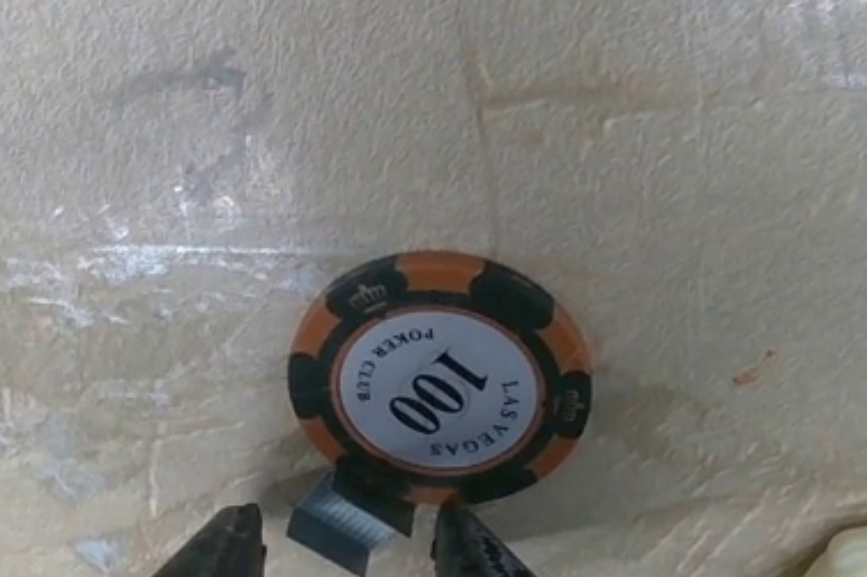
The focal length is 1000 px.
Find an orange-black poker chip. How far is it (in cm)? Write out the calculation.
Position in the image: (440, 359)
Edges: (288, 377), (589, 377)
Size in pixels = 589 − 288 = 301 px
Physical size ≈ 3.9 cm
Depth = focal length × physical size ÷ size in pixels = 1000 × 3.9 ÷ 301 = 13.0 cm
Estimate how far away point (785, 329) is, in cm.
12.0
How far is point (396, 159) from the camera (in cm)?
11.4
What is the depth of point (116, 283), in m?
0.13
